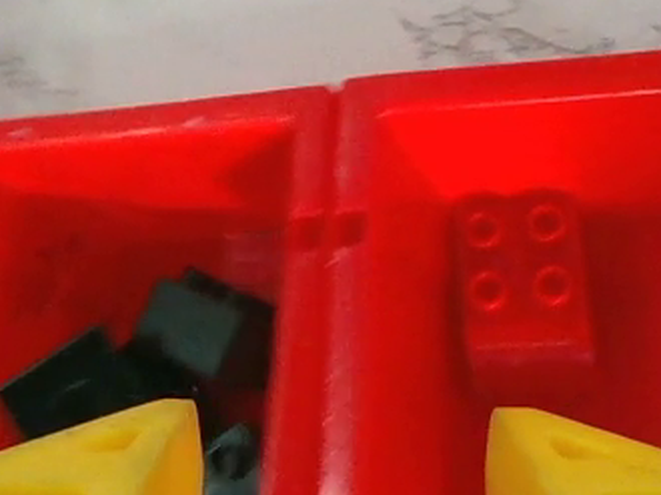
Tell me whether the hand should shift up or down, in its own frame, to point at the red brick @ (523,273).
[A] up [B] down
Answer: [B] down
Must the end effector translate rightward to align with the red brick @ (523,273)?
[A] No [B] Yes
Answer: [B] Yes
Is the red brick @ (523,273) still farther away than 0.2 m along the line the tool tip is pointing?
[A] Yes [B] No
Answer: [B] No
